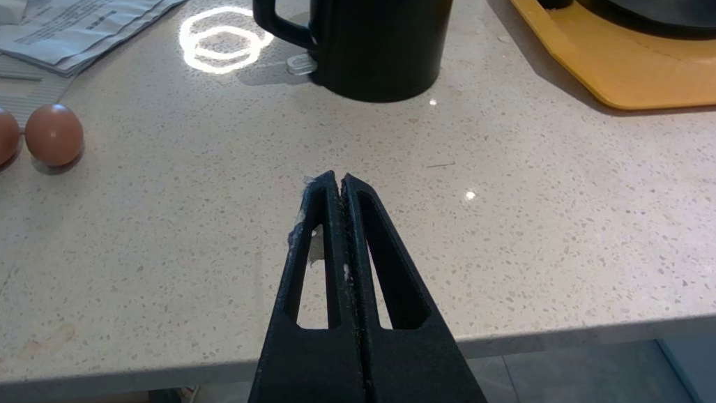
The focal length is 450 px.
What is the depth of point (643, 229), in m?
0.345
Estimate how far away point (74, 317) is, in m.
0.307
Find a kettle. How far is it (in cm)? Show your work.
Pixel: (371, 37)
Edges: (261, 27), (446, 27)
Size in the image = 446 - 261 = 185 px
Actual size ≈ 16.9 cm
Distance = focal length · actual size / size in the image = 450 · 16.9 / 185 = 41.1 cm
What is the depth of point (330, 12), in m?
0.399
